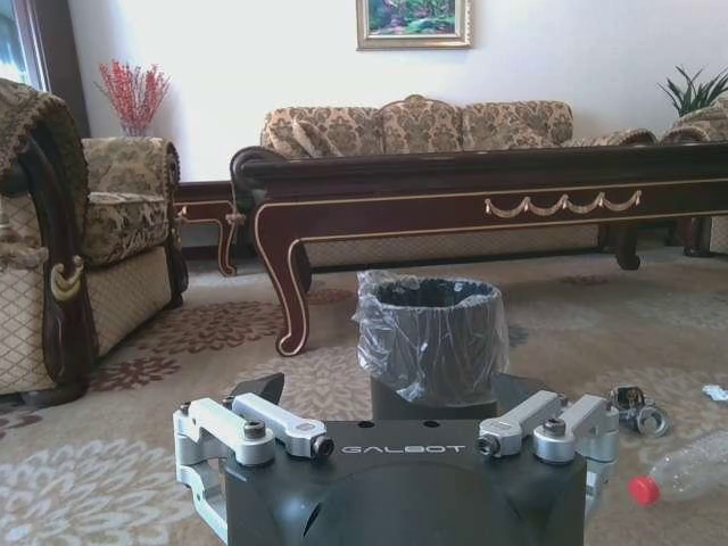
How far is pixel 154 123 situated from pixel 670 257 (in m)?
3.153

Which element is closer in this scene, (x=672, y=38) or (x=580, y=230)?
(x=580, y=230)

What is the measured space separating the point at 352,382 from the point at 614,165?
901mm

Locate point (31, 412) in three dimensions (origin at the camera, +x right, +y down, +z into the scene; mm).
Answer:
(-708, 282, 943)

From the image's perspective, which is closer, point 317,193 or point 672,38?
point 317,193

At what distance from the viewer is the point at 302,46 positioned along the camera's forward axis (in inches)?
116.03

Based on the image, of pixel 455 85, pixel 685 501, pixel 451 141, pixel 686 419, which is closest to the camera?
pixel 685 501

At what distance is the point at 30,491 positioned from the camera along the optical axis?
681mm

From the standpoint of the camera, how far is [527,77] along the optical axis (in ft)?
10.344

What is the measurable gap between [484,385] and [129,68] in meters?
3.149

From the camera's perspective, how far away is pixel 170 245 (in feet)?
5.561

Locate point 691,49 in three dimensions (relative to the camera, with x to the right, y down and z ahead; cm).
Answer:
(236.9, -167.3, 323.9)

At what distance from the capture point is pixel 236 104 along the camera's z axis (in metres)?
2.972

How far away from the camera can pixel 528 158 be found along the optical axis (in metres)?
1.137

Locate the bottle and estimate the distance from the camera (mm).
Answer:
(686, 473), 588 mm

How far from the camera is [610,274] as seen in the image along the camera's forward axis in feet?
6.417

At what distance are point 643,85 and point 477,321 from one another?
3.521 metres

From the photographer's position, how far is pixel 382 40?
299.4 centimetres
